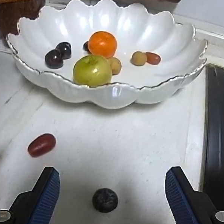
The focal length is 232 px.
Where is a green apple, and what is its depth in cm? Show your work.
Location: (91, 71)
Opposite edges: (73, 70), (112, 72)
Apparent size = √((112 − 73)² + (72 − 70)²) = 39 px
Real size ≈ 4.8 cm
Distance from the camera = focal length × real size / apparent size = 232 × 4.8 / 39 = 28.6 cm
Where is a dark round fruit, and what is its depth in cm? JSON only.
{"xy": [105, 199], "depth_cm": 18.7}
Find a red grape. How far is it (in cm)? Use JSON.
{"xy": [41, 145], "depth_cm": 22.7}
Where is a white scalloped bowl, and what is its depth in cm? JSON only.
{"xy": [139, 95], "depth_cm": 23.5}
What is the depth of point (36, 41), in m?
0.348
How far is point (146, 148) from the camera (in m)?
0.249
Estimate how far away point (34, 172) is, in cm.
21.6
